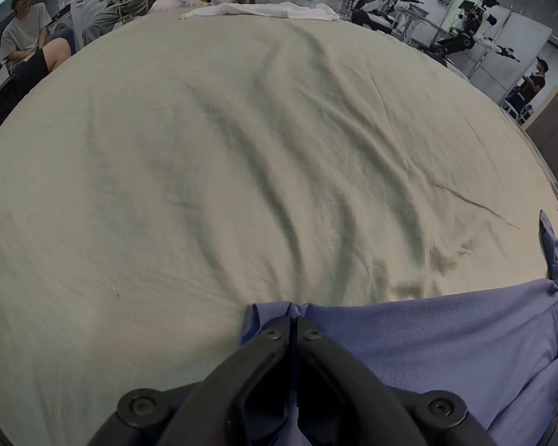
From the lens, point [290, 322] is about 10 centimetres away.
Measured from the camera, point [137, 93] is 16 centimetres away.
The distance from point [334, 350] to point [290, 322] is 3 centimetres.
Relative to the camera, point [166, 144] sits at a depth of 13 centimetres.
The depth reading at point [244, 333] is 9 centimetres.
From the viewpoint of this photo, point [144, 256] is 10 centimetres away.
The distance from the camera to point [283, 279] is 10 centimetres.
